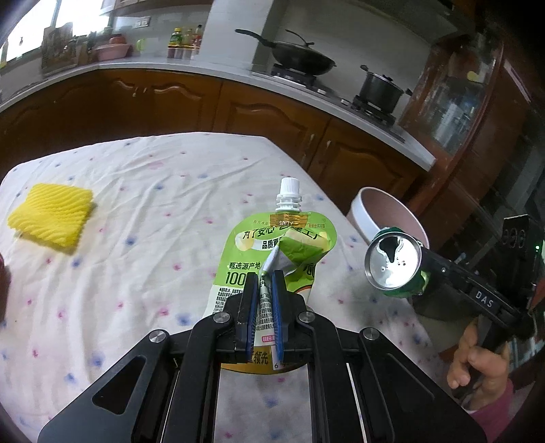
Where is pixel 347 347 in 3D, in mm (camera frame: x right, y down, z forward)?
(32, 47, 65)

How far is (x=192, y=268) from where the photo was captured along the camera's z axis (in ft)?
0.702

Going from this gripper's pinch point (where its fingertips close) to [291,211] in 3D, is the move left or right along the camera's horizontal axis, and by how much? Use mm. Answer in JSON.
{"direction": "right", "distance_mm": 21}

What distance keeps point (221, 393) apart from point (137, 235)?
0.630 feet

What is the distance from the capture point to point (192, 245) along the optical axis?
234mm

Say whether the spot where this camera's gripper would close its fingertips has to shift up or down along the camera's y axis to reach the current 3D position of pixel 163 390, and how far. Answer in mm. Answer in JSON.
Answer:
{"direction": "down", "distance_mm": 20}

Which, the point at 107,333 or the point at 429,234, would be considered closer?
the point at 107,333

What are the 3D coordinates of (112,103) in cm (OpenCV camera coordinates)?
(-87.9, -70.9, 84.7)

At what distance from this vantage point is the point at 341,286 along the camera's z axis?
0.250 meters

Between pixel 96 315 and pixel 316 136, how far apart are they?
0.854 m

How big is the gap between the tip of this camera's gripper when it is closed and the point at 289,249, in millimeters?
25

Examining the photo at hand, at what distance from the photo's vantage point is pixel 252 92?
718 millimetres

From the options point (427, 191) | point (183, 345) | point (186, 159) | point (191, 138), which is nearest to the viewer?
point (183, 345)

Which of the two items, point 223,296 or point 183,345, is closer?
point 183,345

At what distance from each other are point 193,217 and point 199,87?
0.779 meters

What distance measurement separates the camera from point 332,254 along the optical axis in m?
0.286

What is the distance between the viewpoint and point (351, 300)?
23.8cm

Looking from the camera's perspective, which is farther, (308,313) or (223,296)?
(223,296)

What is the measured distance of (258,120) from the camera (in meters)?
0.793

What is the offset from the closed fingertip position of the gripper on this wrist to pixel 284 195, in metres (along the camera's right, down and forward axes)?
(0.017, -0.057, 0.027)

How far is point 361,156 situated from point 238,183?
652mm

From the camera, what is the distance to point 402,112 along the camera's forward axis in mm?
994

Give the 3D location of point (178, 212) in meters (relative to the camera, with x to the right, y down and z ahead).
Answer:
(-0.110, -0.015, 0.262)

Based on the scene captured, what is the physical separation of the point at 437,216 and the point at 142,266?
99.8cm

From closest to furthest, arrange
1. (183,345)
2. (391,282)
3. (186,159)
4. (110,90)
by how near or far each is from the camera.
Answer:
(183,345)
(391,282)
(186,159)
(110,90)

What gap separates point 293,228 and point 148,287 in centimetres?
15.4

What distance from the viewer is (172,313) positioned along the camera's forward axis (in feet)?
0.569
